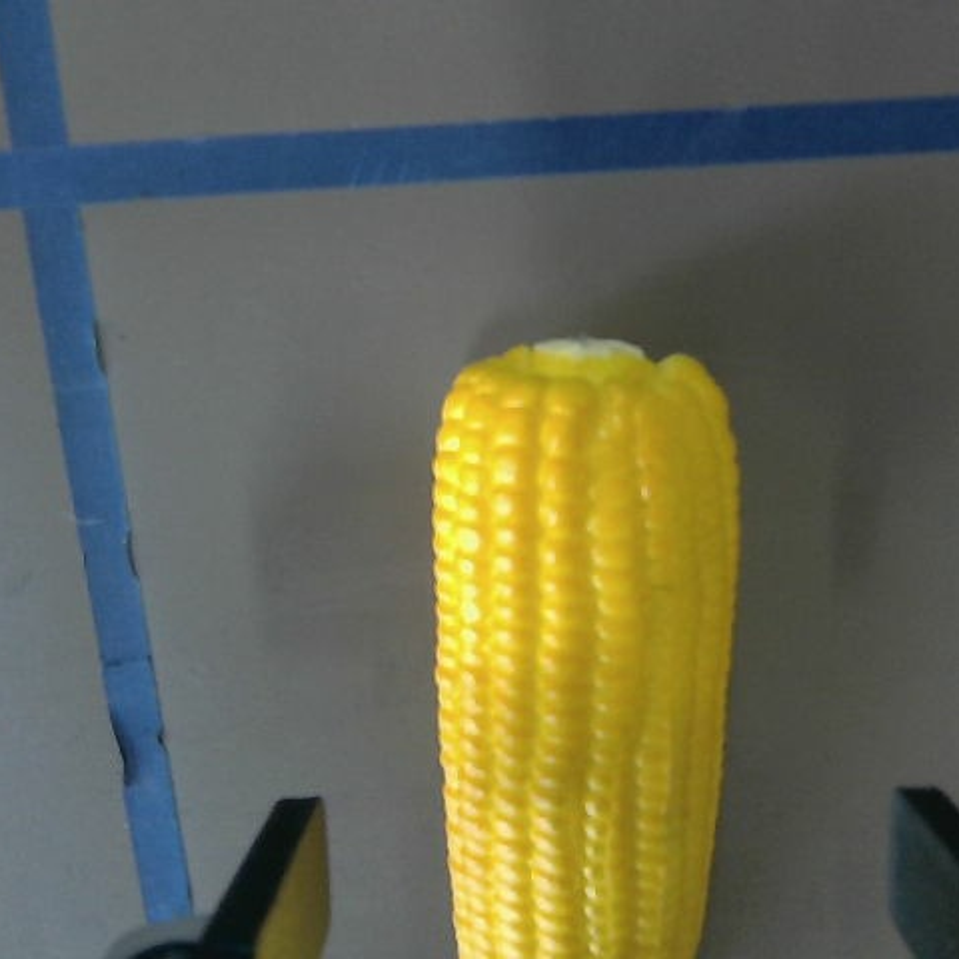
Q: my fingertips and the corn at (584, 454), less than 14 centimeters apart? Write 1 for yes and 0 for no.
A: 1
